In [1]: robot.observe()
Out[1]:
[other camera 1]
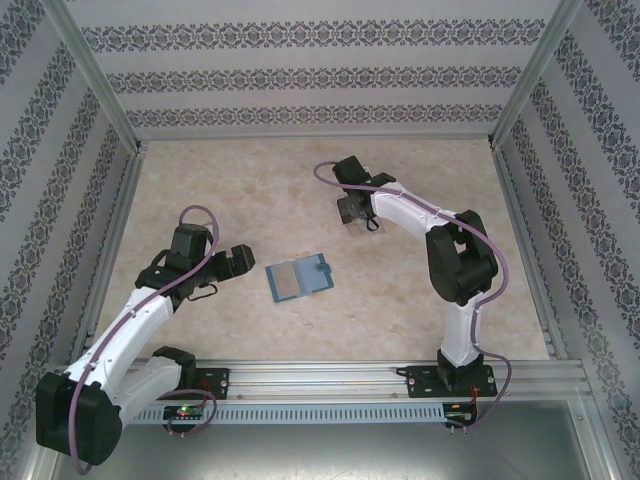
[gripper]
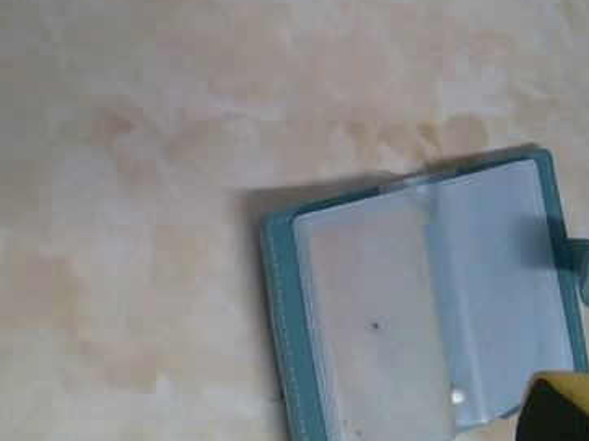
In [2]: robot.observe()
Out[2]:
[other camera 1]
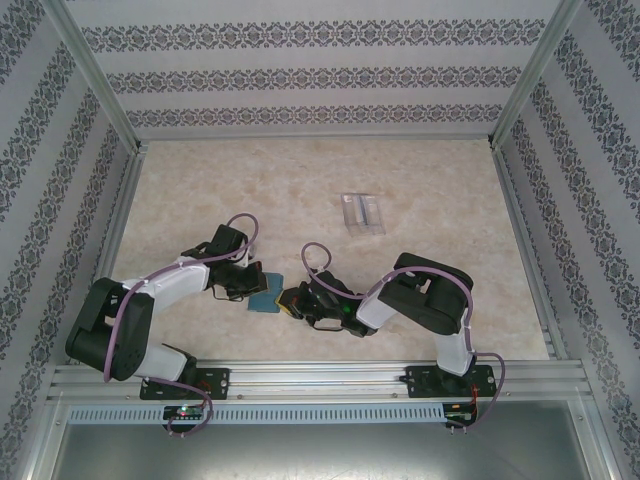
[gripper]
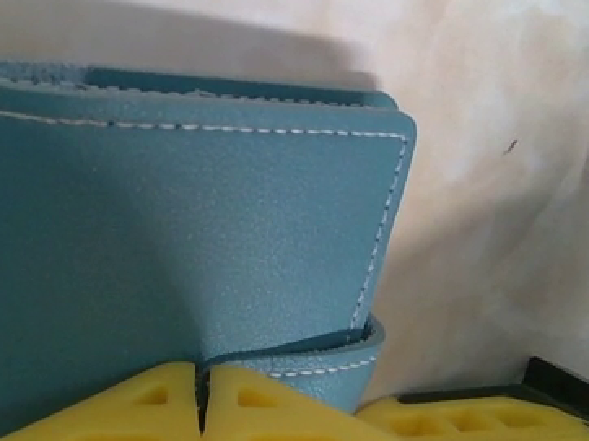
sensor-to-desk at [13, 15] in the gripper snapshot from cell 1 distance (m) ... 0.18
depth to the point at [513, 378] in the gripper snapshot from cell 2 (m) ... 0.20
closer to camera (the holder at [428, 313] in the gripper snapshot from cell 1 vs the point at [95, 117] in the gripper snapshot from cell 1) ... point at [95, 117] in the gripper snapshot from cell 1
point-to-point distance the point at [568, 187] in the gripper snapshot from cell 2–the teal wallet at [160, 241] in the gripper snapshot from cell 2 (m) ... 0.13
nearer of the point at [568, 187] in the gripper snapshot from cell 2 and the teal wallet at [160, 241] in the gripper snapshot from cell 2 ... teal wallet at [160, 241] in the gripper snapshot from cell 2
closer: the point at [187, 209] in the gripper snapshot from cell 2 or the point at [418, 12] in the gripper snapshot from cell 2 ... point at [187, 209] in the gripper snapshot from cell 2
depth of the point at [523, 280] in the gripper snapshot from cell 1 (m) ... 0.29
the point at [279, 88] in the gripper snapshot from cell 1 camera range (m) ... 0.23
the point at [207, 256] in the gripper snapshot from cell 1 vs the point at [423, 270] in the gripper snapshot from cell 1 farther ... point at [423, 270] in the gripper snapshot from cell 1
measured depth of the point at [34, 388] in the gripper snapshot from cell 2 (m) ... 0.08
